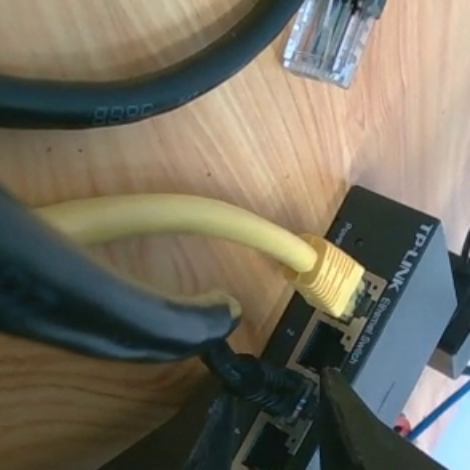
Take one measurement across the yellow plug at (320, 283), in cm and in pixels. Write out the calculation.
True span ≈ 1.4 cm
Opposite edges: (310, 305), (338, 249)
Apparent span = √((338 − 310)² + (305 − 249)²) = 63 px
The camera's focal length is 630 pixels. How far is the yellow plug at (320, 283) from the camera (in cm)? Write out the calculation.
Depth = focal length × true span ÷ apparent span = 630 × 1.4 ÷ 63 = 14.0 cm
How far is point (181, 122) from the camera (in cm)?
9.5
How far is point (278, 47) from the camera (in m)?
0.108
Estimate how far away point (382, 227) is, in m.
0.159
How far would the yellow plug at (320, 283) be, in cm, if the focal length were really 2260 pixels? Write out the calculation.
Depth = focal length × true span ÷ apparent span = 2260 × 1.4 ÷ 63 = 50.2 cm
